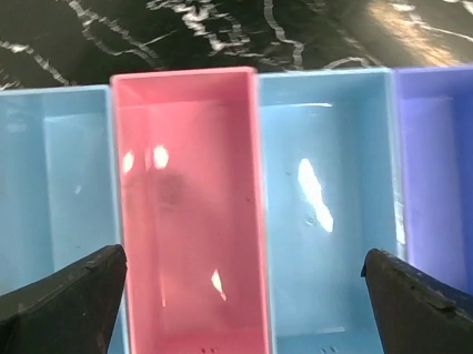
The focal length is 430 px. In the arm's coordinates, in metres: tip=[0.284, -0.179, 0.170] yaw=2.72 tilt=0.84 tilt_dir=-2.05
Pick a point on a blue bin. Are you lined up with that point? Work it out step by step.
Blue bin: at (463, 115)
Where the gripper would land if it went straight down: (232, 220)
Gap right in the image ≈ 0.154 m
Gap up in the image ≈ 0.074 m
Image right, in the arm's axes = (cos(yaw), sin(yaw)) = (cos(2.72), sin(2.72)) = (-0.912, 0.409)
Image up, in the arm's axes = (-sin(yaw), cos(yaw)) = (-0.409, -0.912)
Move = gap right * image right + gap up * image up = 0.154 * (-0.912, 0.409) + 0.074 * (-0.409, -0.912) = (-0.171, -0.005) m
New position = tip + move = (0.284, -0.179) + (-0.171, -0.005) = (0.113, -0.184) m
Distance to move = sqrt((-0.171)^2 + (-0.005)^2) = 0.171 m
Lined up (within 0.02 m)? 0.171 >= 0.02, so no
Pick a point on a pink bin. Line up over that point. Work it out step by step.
Pink bin: at (187, 124)
Where the gripper would land if it went straight down: (232, 220)
Gap right in the image ≈ -0.031 m
Gap up in the image ≈ 0.065 m
Image right, in the arm's axes = (cos(yaw), sin(yaw)) = (cos(2.72), sin(2.72)) = (-0.912, 0.409)
Image up, in the arm's axes = (-sin(yaw), cos(yaw)) = (-0.409, -0.912)
Move = gap right * image right + gap up * image up = -0.031 * (-0.912, 0.409) + 0.065 * (-0.409, -0.912) = (0.002, -0.072) m
New position = tip + move = (0.284, -0.179) + (0.002, -0.072) = (0.286, -0.251) m
Distance to move = sqrt(0.002^2 + (-0.072)^2) = 0.072 m
Lined up to begin with (within 0.02 m)? 0.072 >= 0.02, so no
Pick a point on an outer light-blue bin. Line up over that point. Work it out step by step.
Outer light-blue bin: at (43, 141)
Where the gripper would land if it went straight down: (232, 220)
Gap right in the image ≈ -0.126 m
Gap up in the image ≈ 0.052 m
Image right, in the arm's axes = (cos(yaw), sin(yaw)) = (cos(2.72), sin(2.72)) = (-0.912, 0.409)
Image up, in the arm's axes = (-sin(yaw), cos(yaw)) = (-0.409, -0.912)
Move = gap right * image right + gap up * image up = -0.126 * (-0.912, 0.409) + 0.052 * (-0.409, -0.912) = (0.094, -0.099) m
New position = tip + move = (0.284, -0.179) + (0.094, -0.099) = (0.378, -0.278) m
Distance to move = sqrt(0.094^2 + (-0.099)^2) = 0.137 m
Lined up to begin with (within 0.02 m)? 0.137 >= 0.02, so no
